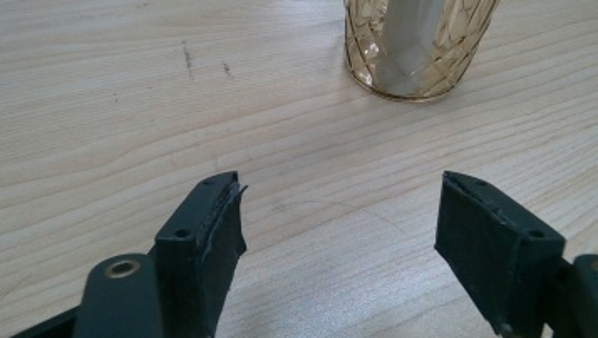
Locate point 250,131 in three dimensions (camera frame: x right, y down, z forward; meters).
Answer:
(-0.025, -0.019, 0.188)

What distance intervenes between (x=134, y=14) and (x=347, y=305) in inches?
9.44

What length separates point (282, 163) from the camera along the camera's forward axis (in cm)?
17.5

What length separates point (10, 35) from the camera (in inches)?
9.40

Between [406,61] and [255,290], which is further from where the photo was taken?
[406,61]

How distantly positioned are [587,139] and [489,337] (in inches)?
4.90

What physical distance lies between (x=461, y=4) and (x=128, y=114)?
17.2 cm

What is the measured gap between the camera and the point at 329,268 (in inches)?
5.61

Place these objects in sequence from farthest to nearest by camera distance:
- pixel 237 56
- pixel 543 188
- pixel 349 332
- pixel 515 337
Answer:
pixel 237 56 → pixel 543 188 → pixel 349 332 → pixel 515 337

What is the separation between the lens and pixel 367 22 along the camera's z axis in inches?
7.16

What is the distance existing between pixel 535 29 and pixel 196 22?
23.1cm

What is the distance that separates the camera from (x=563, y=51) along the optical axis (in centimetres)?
23.2

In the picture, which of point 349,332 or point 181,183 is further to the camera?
point 181,183

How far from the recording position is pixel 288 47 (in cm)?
23.3

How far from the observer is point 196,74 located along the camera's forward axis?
0.709ft

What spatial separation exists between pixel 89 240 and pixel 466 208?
144 mm

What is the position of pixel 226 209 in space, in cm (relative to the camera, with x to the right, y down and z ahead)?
(-1.7, 1.0, 8.8)

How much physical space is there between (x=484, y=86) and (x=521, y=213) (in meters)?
0.159

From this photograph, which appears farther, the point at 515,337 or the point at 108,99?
the point at 108,99

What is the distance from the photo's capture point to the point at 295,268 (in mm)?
143

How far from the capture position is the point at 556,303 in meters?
0.066

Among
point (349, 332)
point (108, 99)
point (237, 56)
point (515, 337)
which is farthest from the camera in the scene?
point (237, 56)

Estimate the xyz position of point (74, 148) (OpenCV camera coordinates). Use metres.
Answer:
(-0.112, -0.010, 0.181)
